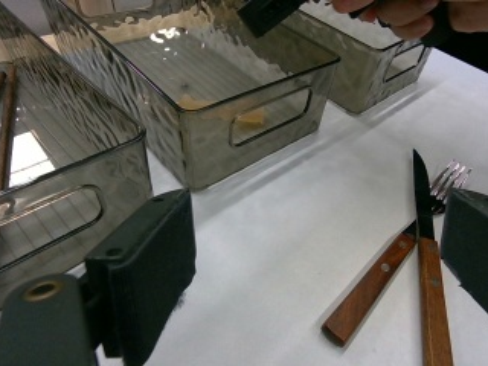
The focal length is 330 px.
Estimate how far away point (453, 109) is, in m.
0.41
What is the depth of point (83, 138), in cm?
27.1
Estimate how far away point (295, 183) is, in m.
0.28
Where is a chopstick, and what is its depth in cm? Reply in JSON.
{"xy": [3, 157], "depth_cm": 24.2}
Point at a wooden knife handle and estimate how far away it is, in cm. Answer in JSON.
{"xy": [340, 325], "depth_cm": 19.2}
